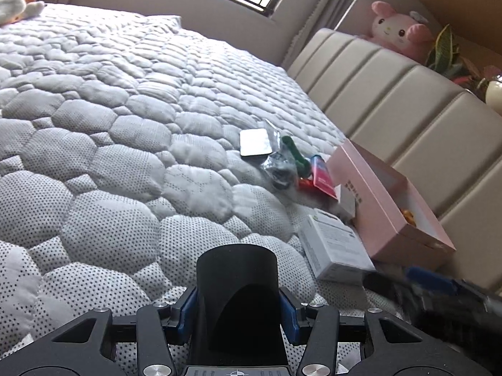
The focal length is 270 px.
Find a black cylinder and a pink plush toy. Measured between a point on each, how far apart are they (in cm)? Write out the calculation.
Black cylinder: pixel (237, 278), depth ≈ 12.0 cm
Pink plush toy: pixel (398, 28), depth ≈ 80.5 cm
Difference in the image plane ≈ 120.9 cm
Depth difference = 80.5 - 12.0 = 68.5 cm
Straight-line distance = √(difference in the image plane² + depth difference²) = √(120.9² + 68.5²) = 139.0 cm
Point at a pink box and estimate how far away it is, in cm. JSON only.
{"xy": [384, 202], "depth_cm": 30.9}
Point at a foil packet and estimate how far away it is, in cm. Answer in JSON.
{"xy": [255, 147], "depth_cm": 33.7}
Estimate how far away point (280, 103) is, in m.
0.631
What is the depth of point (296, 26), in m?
1.657
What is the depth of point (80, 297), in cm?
13.2
